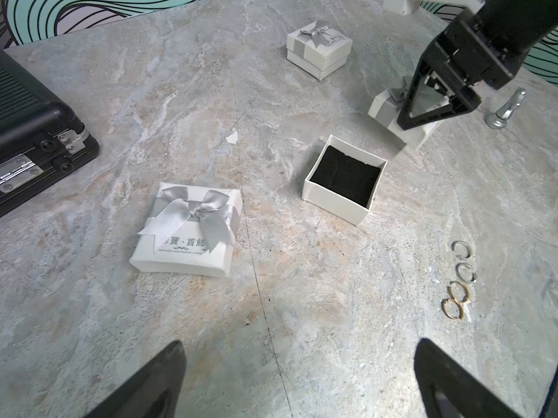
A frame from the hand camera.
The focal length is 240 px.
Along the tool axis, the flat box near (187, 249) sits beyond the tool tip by 0.097 m.
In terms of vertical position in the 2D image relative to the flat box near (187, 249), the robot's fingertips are further down.
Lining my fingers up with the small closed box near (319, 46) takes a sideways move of 0.028 m to the right.
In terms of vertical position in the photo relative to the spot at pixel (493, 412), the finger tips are further up.
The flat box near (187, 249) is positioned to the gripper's left.
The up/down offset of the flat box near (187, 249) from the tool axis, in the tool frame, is 0.024 m down.
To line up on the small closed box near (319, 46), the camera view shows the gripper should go up.
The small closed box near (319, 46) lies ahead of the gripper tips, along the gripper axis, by 0.351 m.
